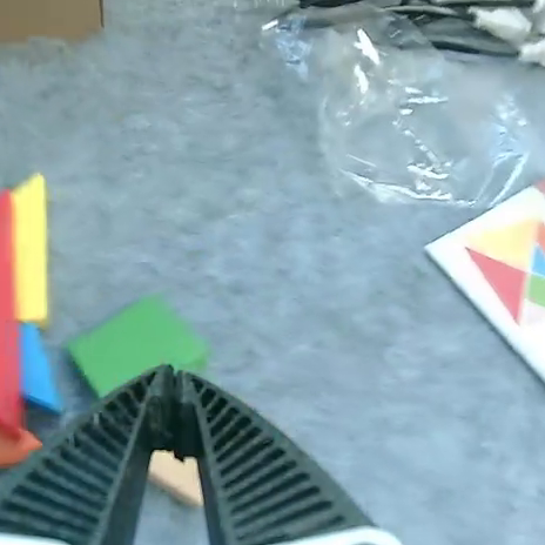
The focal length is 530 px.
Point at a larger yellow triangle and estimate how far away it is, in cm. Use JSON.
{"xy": [509, 244], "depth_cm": 23.3}
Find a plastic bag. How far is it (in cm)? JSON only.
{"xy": [421, 127], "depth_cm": 26.9}
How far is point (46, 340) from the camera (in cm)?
18.3
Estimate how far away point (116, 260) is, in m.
0.203
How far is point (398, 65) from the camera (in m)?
0.294
